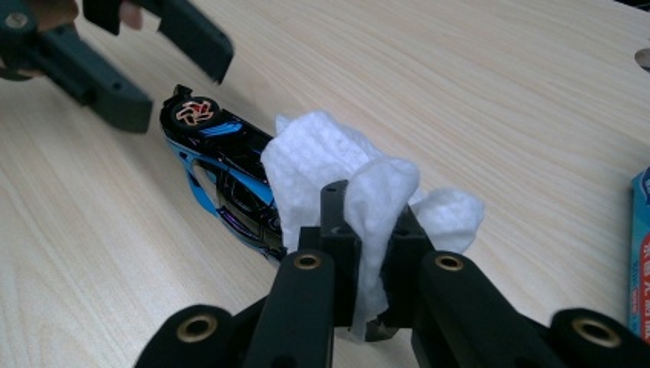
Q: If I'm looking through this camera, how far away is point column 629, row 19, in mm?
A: 322 mm
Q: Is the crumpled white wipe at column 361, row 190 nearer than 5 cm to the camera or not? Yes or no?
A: No
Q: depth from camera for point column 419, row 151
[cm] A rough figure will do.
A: 22 cm
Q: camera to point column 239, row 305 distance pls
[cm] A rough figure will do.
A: 16 cm
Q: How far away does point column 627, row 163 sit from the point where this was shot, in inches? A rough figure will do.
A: 9 in
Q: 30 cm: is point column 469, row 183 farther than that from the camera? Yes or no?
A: No
